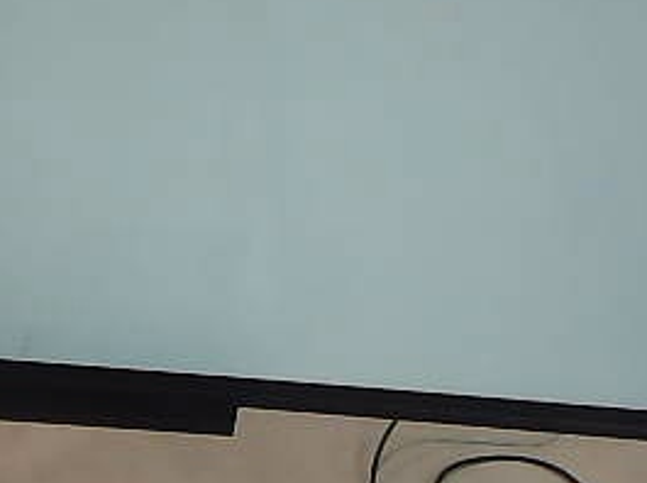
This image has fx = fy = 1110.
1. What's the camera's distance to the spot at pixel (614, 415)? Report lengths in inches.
around 20.4 in
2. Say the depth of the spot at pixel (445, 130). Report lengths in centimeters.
around 45.0 cm
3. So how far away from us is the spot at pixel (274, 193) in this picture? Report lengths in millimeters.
around 463 mm
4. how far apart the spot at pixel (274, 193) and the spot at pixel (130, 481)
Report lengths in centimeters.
around 106.7 cm
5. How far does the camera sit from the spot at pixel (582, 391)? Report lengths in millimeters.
around 510 mm
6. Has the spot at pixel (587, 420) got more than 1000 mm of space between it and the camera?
no
